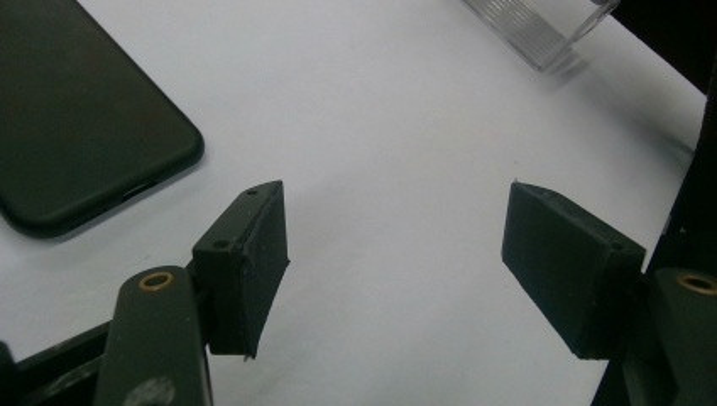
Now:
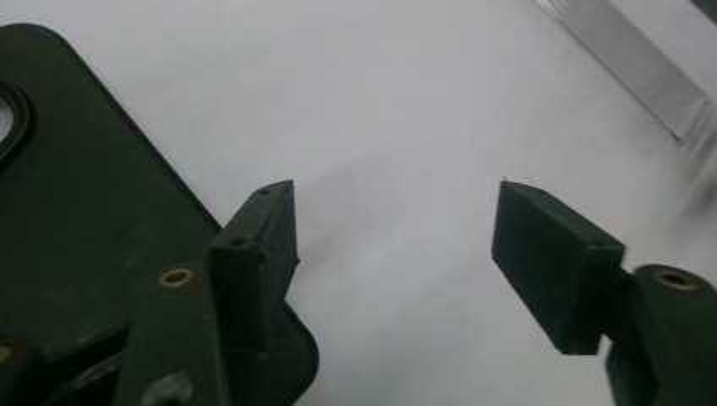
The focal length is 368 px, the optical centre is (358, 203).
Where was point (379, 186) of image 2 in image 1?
[269, 64]
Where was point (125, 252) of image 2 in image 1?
[61, 66]
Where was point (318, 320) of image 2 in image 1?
[210, 134]
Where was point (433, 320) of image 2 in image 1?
[303, 147]
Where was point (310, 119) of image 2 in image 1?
[217, 18]
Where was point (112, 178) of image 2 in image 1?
[53, 24]
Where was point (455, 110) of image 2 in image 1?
[341, 26]
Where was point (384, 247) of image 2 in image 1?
[269, 100]
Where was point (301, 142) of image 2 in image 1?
[208, 31]
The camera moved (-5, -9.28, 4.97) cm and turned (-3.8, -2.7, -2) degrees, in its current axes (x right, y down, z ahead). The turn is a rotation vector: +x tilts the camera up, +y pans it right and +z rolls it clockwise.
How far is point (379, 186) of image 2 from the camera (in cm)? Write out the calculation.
In image 1: (269, 64)
Lens distortion: small
Without the rotation = (269, 64) rotated by (3.8, 2.7, 2) degrees = (290, 34)
Parallax in y = 34 - 186 = -152 px
Pixels from centre = 34 - 203 = -169 px
Depth = (focal length * move down - pixels from centre * move ahead) / parallax = (368 * (-9.28) - (-169) * 4.97) / (-152) = (-3415.04 - (-839.93)) / (-152) = -2575.11 / (-152) = 16.9 cm
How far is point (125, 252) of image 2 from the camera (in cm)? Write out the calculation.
In image 1: (61, 66)
Lens distortion: small
Without the rotation = (61, 66) rotated by (3.8, 2.7, 2) degrees = (86, 33)
Parallax in y = 33 - 252 = -219 px
Pixels from centre = 33 - 203 = -170 px
Depth = (focal length * move down - pixels from centre * move ahead) / parallax = (368 * (-9.28) - (-170) * 4.97) / (-219) = (-3415.04 - (-844.9)) / (-219) = -2570.14 / (-219) = 11.7 cm
